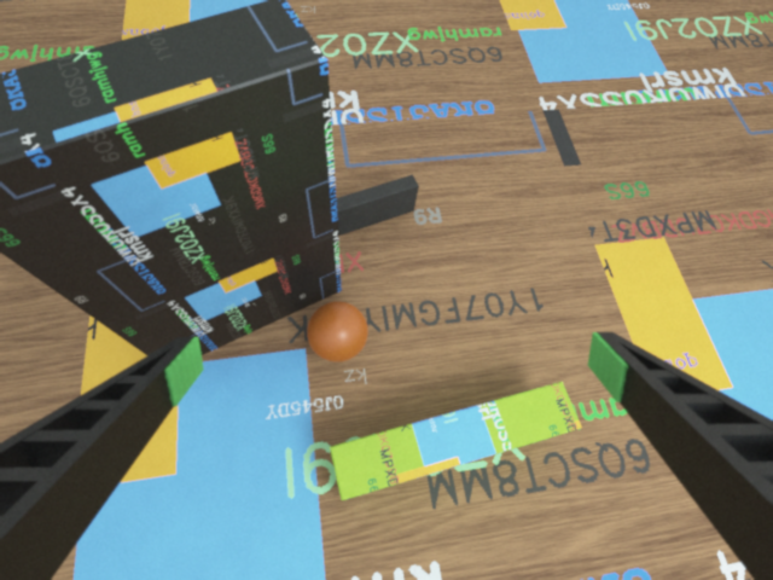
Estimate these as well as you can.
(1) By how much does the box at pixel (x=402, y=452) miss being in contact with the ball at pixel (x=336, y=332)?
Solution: Around 5 centimeters.
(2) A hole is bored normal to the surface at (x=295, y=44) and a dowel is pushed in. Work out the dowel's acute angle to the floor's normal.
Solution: Around 0°.
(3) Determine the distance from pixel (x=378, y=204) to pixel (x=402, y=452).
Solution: Around 18 centimeters.
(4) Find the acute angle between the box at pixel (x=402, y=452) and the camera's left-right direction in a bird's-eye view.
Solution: Around 16°.
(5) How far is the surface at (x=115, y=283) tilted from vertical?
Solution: Around 0°.
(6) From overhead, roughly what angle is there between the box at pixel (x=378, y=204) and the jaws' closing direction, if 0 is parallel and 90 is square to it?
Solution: Around 23°.
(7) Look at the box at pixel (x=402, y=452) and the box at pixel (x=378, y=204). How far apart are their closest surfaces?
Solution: Around 15 centimeters.
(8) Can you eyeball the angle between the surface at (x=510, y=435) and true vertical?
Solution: Around 90°.
